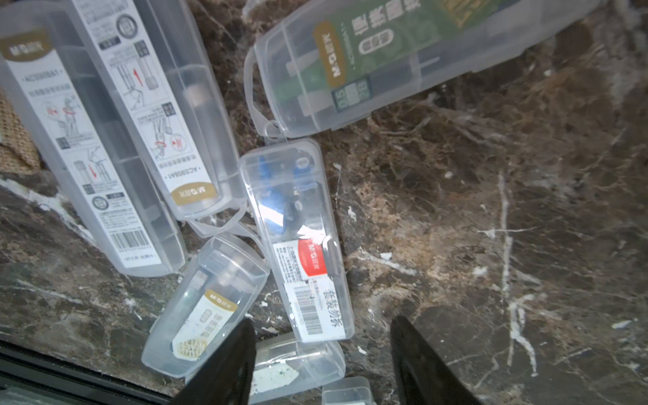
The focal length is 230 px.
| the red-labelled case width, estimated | 4.2 centimeters |
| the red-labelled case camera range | 12.8 centimeters |
